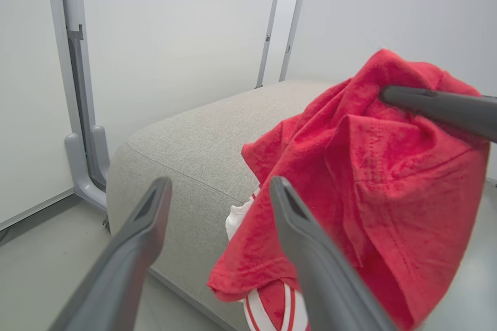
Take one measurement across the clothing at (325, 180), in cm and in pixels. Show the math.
Actual span ≈ 17.6 cm
Edge pixels: (244, 159), (474, 219)
Span in pixels = sqrt((474 - 244)^2 + (219 - 159)^2) = 238 px
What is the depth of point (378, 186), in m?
0.147
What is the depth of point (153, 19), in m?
0.773
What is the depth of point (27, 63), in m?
0.539
